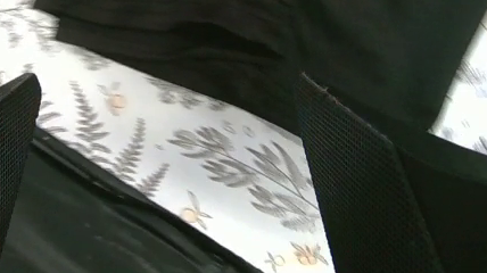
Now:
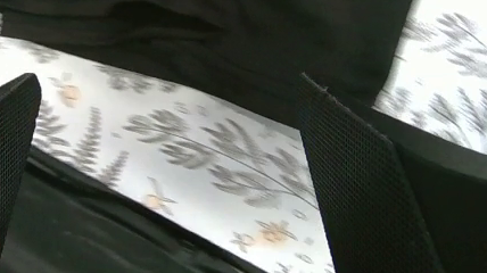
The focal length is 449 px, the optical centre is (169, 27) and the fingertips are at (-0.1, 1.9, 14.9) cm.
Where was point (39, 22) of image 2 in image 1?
[94, 30]
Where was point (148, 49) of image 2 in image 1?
[204, 68]
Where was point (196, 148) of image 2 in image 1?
[238, 167]
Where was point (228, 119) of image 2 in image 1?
[273, 141]
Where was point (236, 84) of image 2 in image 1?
[284, 109]
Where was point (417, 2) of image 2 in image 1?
[472, 48]
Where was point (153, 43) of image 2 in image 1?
[210, 63]
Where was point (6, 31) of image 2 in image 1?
[60, 35]
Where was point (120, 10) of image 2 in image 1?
[181, 28]
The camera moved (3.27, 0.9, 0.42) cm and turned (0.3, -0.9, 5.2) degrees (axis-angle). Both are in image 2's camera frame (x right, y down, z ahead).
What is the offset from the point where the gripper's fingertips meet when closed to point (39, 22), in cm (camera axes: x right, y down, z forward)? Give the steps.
Same point in image 1: (94, 30)
Lens distortion: small
Without the rotation = (94, 30) rotated by (-0.3, 0.9, -5.2) degrees = (102, 39)
Shift in x = 102 - 39 = 63 px
Pixels from centre = 102 - 169 = -67 px
Depth = (focal length · move right - pixels from centre · move ahead) / shift = (449 · 3.27 - (-67) · 0.42) / 63 = (1468.23 - (-28.14)) / 63 = 1496.37 / 63 = 23.8 cm
Right of the camera = (x - centre x) · depth / focal length = (39 - 169) · 23.8 / 449 = -6.9 cm
Down from the camera = (y - centre y) · depth / focal length = (22 - 27) · 23.8 / 449 = -0.3 cm
Offset = (right, down, depth) - fingertips = (-6.9, -0.3, 23.8) - (-0.1, 1.9, 14.9) = (-6.8, -2.2, 8.9) cm
Would closing now pinch that exact spot? no
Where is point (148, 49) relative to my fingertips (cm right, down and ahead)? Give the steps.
Same point in image 1: (204, 68)
Lens distortion: small
Without the rotation = (204, 68) rotated by (-0.3, 0.9, -5.2) degrees = (215, 67)
Shift in x = 215 - 148 = 67 px
Pixels from centre = 215 - 169 = 46 px
Depth = (focal length · move right - pixels from centre · move ahead) / shift = (449 · 3.27 - 46 · 0.42) / 67 = (1468.23 - 19.32) / 67 = 1448.91 / 67 = 21.6 cm
Right of the camera = (x - centre x) · depth / focal length = (148 - 169) · 21.6 / 449 = -1.0 cm
Down from the camera = (y - centre y) · depth / focal length = (49 - 27) · 21.6 / 449 = 1.1 cm
Offset = (right, down, depth) - fingertips = (-1.0, 1.1, 21.6) - (-0.1, 1.9, 14.9) = (-0.9, -0.8, 6.7) cm
Would closing now pinch that exact spot? no
